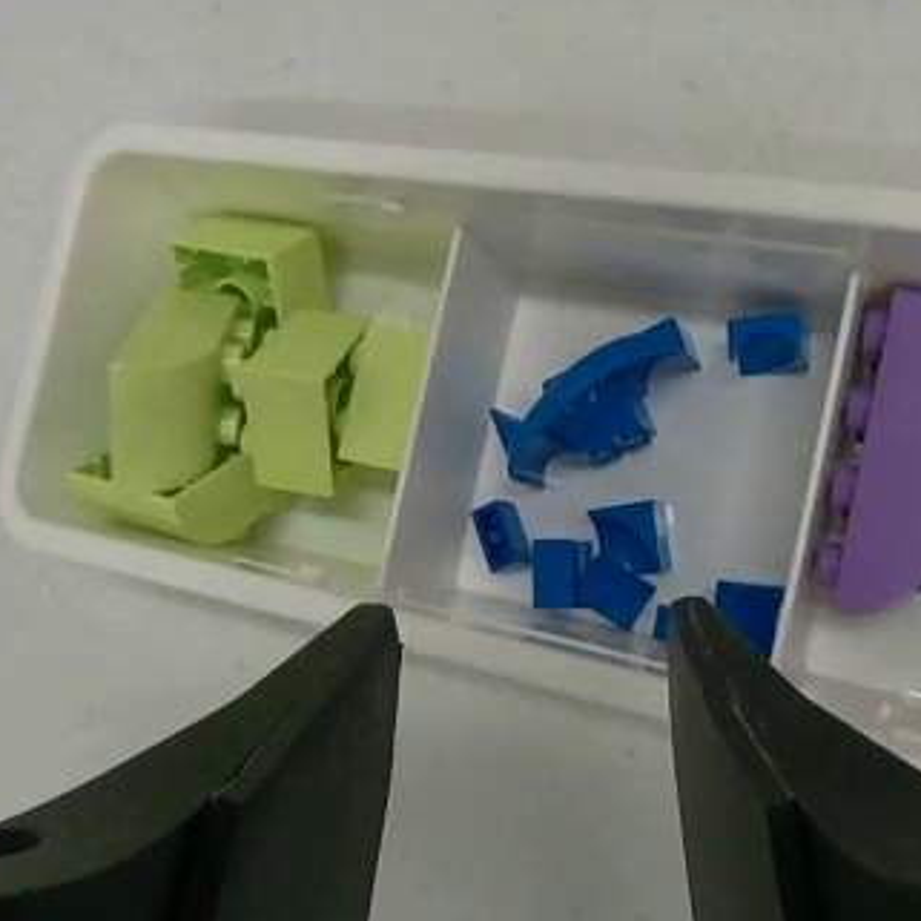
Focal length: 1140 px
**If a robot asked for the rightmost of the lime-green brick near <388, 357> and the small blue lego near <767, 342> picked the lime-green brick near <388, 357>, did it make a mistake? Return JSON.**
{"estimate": "yes"}

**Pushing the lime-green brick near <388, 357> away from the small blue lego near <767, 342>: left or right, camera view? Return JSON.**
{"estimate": "left"}

